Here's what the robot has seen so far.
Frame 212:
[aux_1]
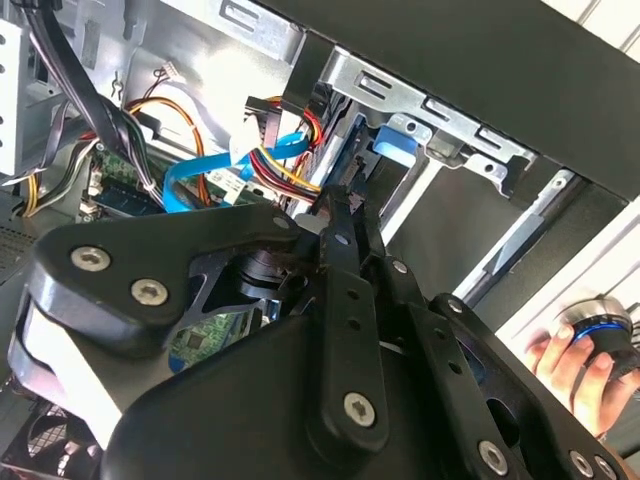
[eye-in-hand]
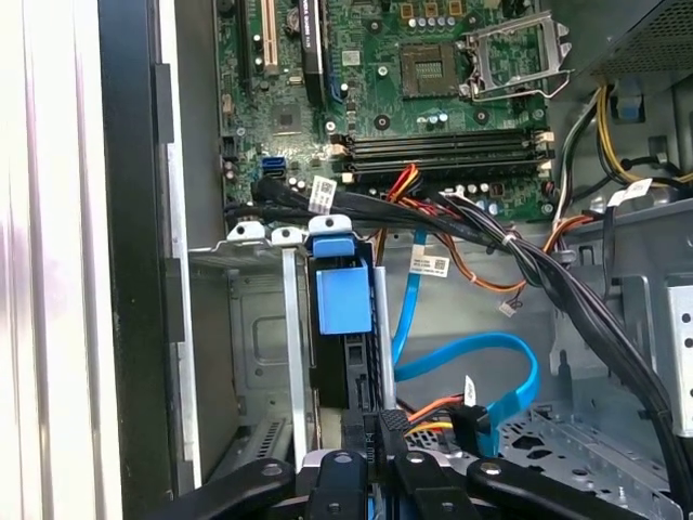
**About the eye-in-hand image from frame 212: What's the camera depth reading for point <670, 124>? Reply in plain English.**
33.4 centimetres from the camera.

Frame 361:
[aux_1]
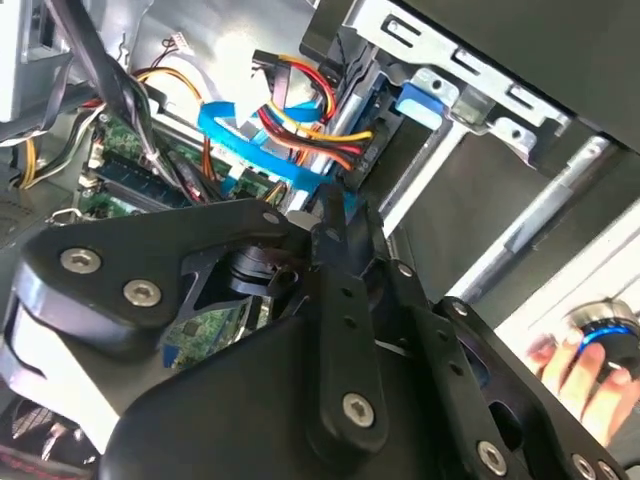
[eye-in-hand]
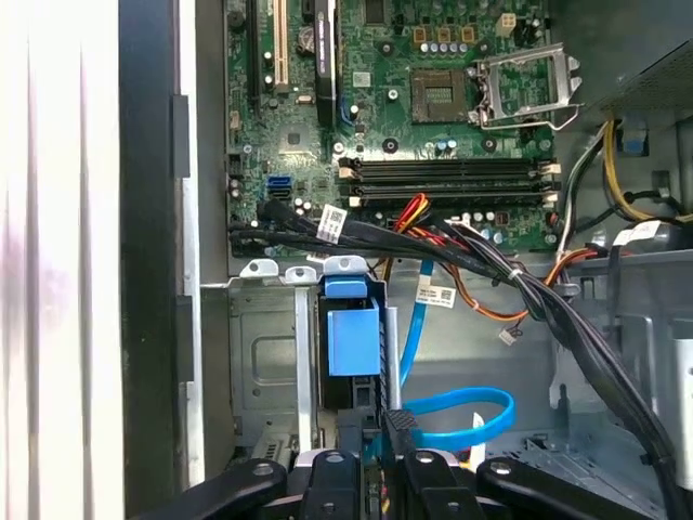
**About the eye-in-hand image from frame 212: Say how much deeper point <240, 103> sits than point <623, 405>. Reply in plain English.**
Roughly 5.5 centimetres farther from the camera.

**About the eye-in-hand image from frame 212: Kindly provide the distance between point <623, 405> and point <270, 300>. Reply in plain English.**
approx 24.6 centimetres

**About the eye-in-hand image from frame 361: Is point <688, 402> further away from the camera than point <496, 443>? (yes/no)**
no

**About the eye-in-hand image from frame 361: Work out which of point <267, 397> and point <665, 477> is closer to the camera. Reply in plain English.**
Closer: point <665, 477>

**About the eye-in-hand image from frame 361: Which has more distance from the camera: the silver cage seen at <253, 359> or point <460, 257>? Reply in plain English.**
The more distant is the silver cage seen at <253, 359>.

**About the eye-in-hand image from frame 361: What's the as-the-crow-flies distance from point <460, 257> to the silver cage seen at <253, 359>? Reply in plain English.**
Looks like 17.0 centimetres.

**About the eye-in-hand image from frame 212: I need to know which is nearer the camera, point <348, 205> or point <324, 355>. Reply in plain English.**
Looks like point <324, 355>.

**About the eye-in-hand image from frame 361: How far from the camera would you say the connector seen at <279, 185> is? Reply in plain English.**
Estimated at 30.8 centimetres.

